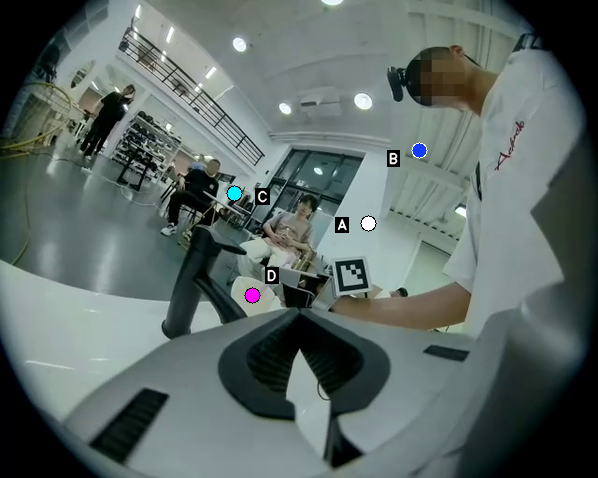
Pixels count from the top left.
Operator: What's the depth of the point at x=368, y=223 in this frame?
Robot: 3.44m
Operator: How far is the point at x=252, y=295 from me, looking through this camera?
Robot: 0.25m
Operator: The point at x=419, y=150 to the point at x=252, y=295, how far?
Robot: 2.43m
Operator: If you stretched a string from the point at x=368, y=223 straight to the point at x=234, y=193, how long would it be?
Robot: 5.07m
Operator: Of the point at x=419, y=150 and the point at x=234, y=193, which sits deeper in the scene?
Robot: the point at x=234, y=193
